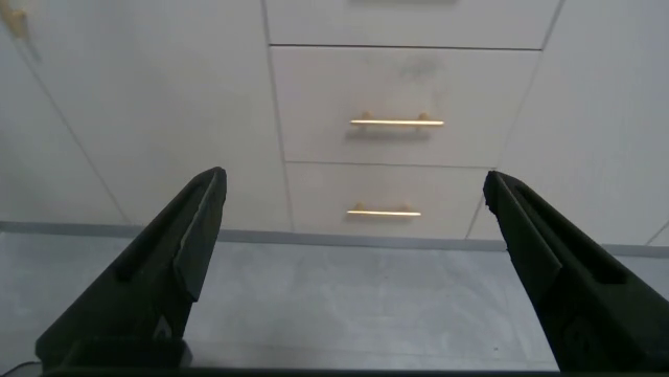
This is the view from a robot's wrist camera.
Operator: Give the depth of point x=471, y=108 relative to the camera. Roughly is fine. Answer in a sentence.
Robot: From where the picture was taken, point x=471, y=108 is about 58 centimetres away.
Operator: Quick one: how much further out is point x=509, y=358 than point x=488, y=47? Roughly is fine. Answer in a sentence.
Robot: The depth of point x=509, y=358 exceeds that of point x=488, y=47 by 15 centimetres.
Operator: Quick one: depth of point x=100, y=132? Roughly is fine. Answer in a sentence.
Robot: The estimated depth of point x=100, y=132 from the camera is 65 centimetres.
